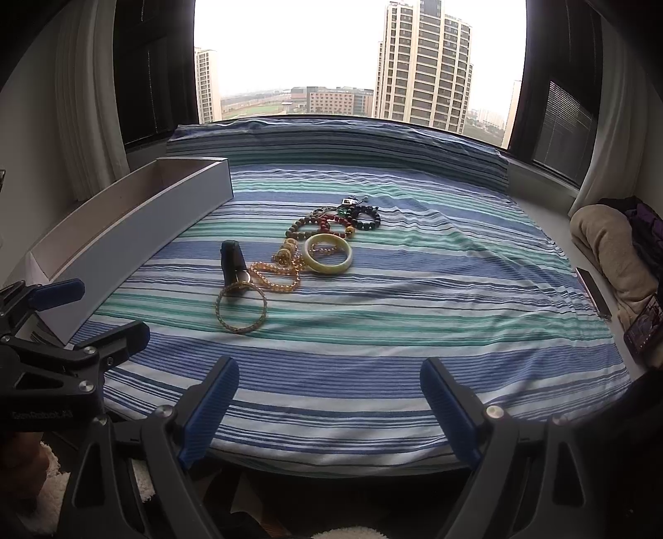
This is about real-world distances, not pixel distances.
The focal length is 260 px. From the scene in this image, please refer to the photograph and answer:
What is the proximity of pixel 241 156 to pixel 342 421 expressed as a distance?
78.1 centimetres

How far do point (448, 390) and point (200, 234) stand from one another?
1.565 feet

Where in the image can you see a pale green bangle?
[328,254]

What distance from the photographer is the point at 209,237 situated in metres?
0.429

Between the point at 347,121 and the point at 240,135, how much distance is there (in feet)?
1.110

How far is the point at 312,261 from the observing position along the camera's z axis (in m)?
0.365

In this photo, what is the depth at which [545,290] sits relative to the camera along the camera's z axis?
35.9 centimetres

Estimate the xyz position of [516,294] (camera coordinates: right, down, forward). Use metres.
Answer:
(0.323, 0.015, 0.350)

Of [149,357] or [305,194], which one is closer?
[149,357]

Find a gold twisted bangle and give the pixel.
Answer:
(241,309)

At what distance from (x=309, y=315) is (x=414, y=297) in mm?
148

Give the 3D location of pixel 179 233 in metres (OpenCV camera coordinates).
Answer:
(-0.294, -0.103, 0.437)

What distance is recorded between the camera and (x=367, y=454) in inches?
7.81

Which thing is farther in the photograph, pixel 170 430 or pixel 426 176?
pixel 426 176

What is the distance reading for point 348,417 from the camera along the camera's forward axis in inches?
8.90

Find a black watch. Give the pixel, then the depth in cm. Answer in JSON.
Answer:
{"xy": [233, 262], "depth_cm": 30.8}

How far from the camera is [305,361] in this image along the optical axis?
270 millimetres

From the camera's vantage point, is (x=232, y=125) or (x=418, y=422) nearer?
(x=418, y=422)

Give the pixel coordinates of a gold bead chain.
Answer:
(277,277)

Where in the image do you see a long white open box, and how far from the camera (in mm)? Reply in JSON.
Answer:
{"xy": [137, 224], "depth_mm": 335}

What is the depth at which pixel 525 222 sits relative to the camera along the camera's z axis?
1.809 ft

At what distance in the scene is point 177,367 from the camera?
25.1 centimetres
